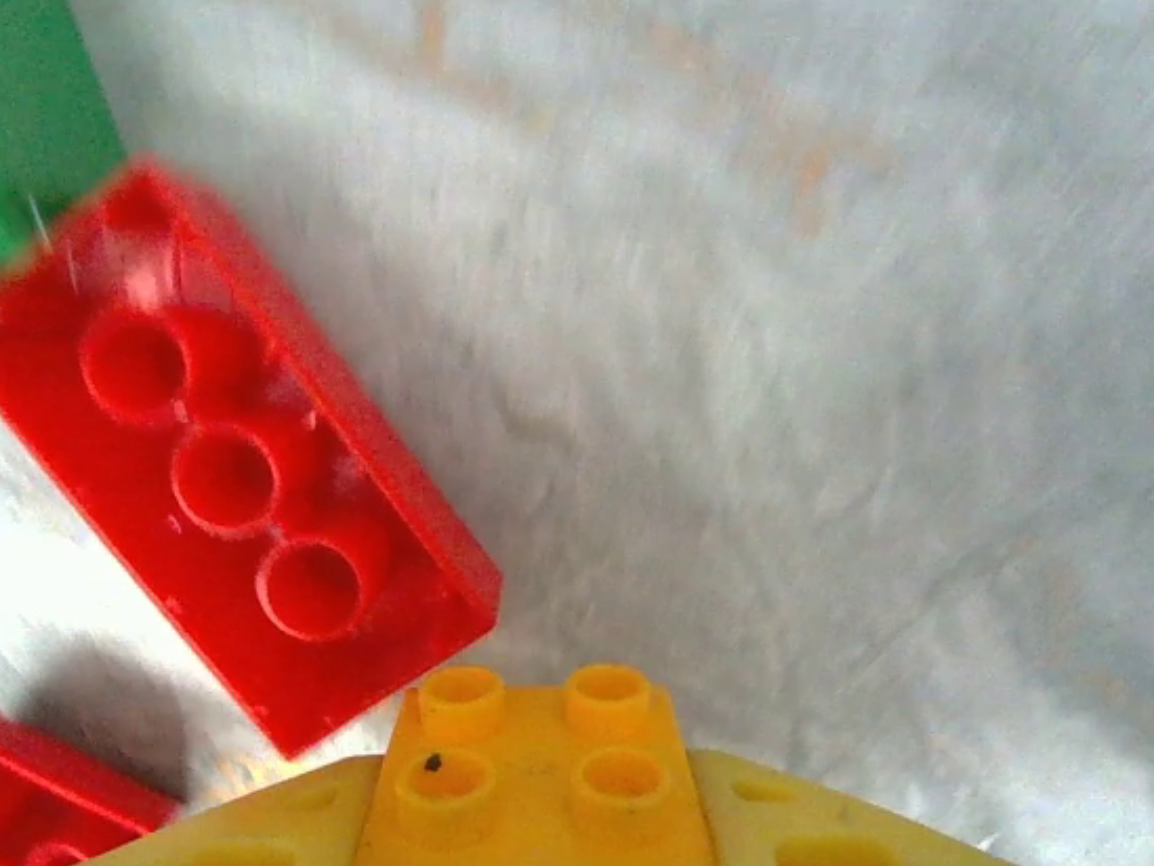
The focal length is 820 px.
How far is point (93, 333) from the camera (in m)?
0.091
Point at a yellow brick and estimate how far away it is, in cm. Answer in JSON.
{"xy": [534, 856], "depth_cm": 6.7}
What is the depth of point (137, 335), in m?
0.093
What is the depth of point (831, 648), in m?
0.118
